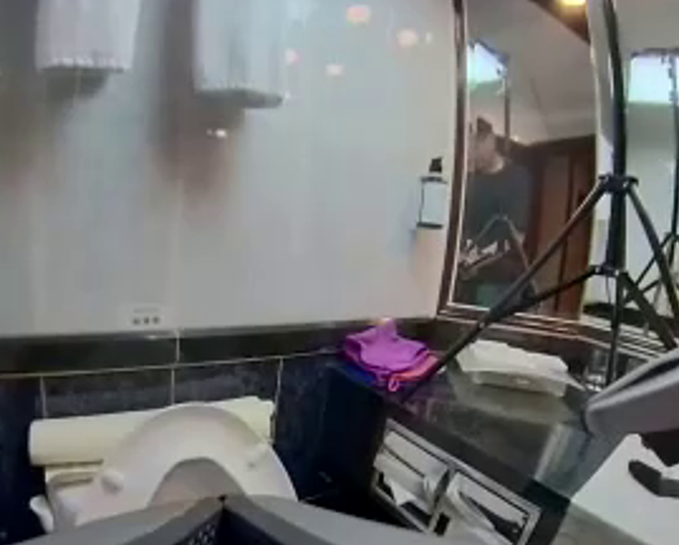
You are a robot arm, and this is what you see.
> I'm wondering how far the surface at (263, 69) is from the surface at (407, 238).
roughly 20.8 inches
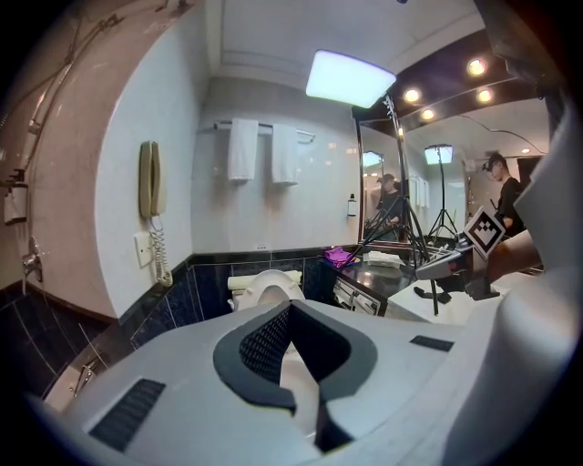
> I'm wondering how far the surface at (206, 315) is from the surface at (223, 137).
roughly 43.3 inches
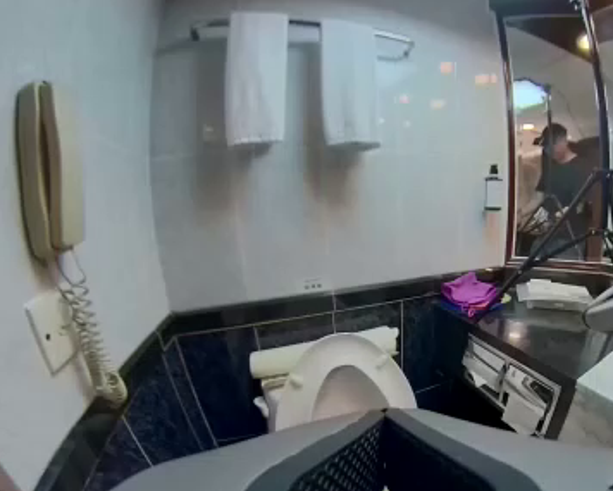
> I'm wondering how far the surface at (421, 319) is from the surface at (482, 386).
roughly 12.0 inches
